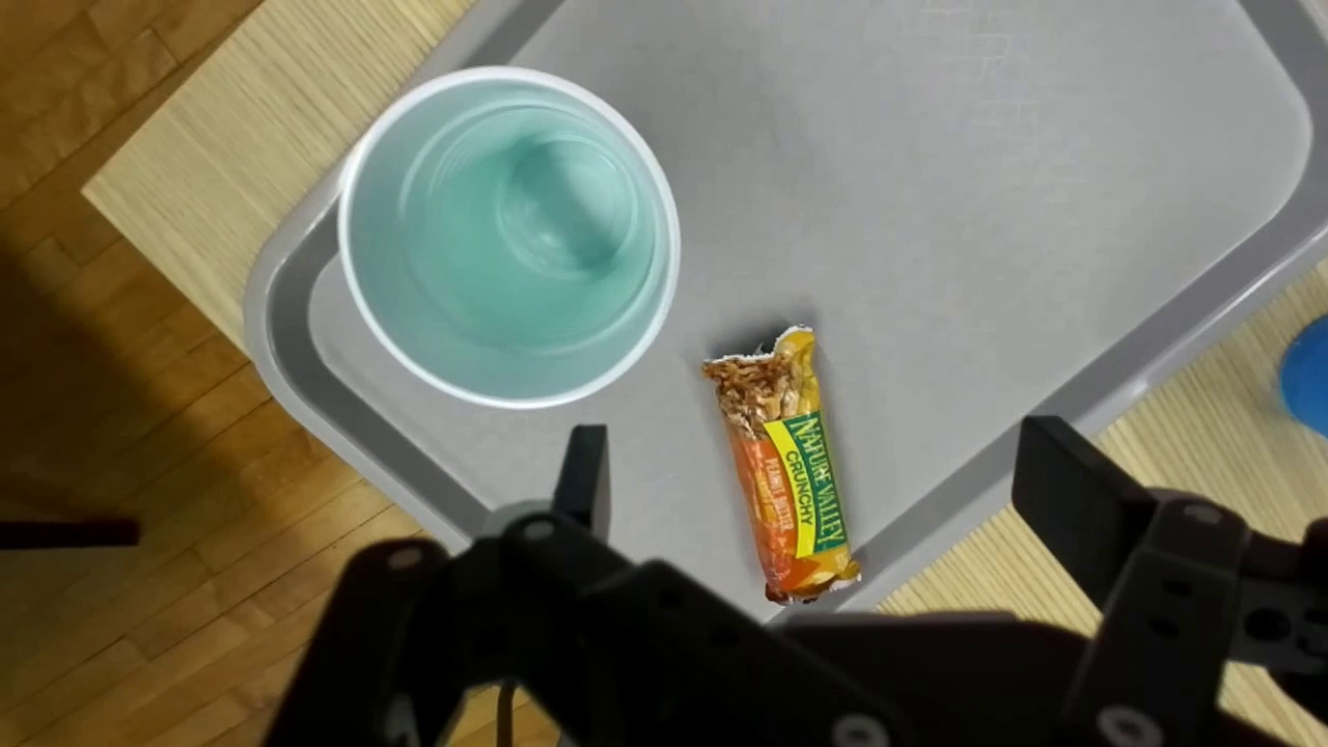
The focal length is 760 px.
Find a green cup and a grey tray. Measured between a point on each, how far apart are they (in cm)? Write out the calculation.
Green cup: at (508, 239), depth ≈ 32.0 cm
Grey tray: at (934, 206), depth ≈ 31.9 cm
Gap in the image plane ≈ 18.0 cm
Depth gap = 32.0 - 31.9 = 0.1 cm
Total distance = sqrt(gap in the image plane^2 + depth gap^2) = sqrt(18.0^2 + 0.1^2) = 18.0 cm
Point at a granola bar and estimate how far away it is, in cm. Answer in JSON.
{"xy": [780, 488], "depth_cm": 32.6}
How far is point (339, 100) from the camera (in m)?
0.309
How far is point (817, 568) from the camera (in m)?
0.339
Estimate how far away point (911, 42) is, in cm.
30.0
